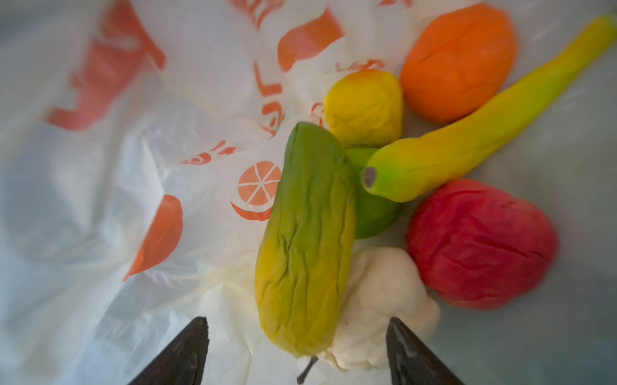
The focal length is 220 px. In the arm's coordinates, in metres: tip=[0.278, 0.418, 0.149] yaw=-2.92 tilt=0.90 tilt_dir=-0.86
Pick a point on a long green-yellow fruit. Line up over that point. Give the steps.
Long green-yellow fruit: pixel (414, 165)
Going straight down, the gripper lands at: (305, 324)
Gap right in the picture: about 0.055 m
Gap up in the picture: about 0.075 m
Picture right, in the arm's axes = (cos(yaw), sin(yaw)) = (cos(-2.92), sin(-2.92)) = (-0.976, -0.220)
Picture up, in the arm's axes = (-sin(yaw), cos(yaw)) = (0.220, -0.976)
Move = gap right * picture right + gap up * picture up = 0.055 * (-0.976, -0.220) + 0.075 * (0.220, -0.976) = (-0.037, -0.085) m
Target = tip + move = (0.278, 0.418) + (-0.037, -0.085) = (0.241, 0.333) m
Distance to move = sqrt((-0.037)^2 + (-0.085)^2) = 0.093 m
Lined up before moving (within 0.02 m)? 0.093 >= 0.02, so no
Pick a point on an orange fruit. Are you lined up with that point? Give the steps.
Orange fruit: pixel (461, 58)
Going straight down, the gripper lands at: (305, 324)
Gap right in the picture: about 0.088 m
Gap up in the picture: about 0.138 m
Picture right, in the arm's axes = (cos(yaw), sin(yaw)) = (cos(-2.92), sin(-2.92)) = (-0.976, -0.220)
Picture up, in the arm's axes = (-sin(yaw), cos(yaw)) = (0.220, -0.976)
Move = gap right * picture right + gap up * picture up = 0.088 * (-0.976, -0.220) + 0.138 * (0.220, -0.976) = (-0.056, -0.154) m
Target = tip + move = (0.278, 0.418) + (-0.056, -0.154) = (0.222, 0.264) m
Distance to move = sqrt((-0.056)^2 + (-0.154)^2) = 0.164 m
Lined up (within 0.02 m)? 0.164 >= 0.02, so no
